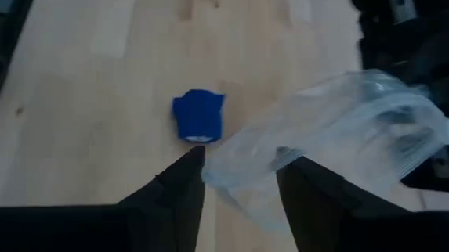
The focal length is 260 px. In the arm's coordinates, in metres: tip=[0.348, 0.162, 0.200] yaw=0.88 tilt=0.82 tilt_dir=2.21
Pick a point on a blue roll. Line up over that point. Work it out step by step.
Blue roll: at (197, 117)
Going straight down, the gripper lands at: (180, 200)
Offset right in the image ≈ 0.011 m
Offset up in the image ≈ 0.091 m
Image right, in the arm's axes = (cos(yaw), sin(yaw)) = (cos(0.88), sin(0.88)) = (0.637, 0.771)
Image up, in the arm's axes = (-sin(yaw), cos(yaw)) = (-0.771, 0.637)
Move = offset right × image right + offset up × image up = 0.011 × (0.637, 0.771) + 0.091 × (-0.771, 0.637) = (-0.063, 0.066) m
Target = tip + move = (0.348, 0.162) + (-0.063, 0.066) = (0.285, 0.228) m
Distance to move = √((-0.063)² + 0.066²) = 0.091 m
Lined up before the move (within 0.02 m)? 0.091 ≥ 0.02, so no
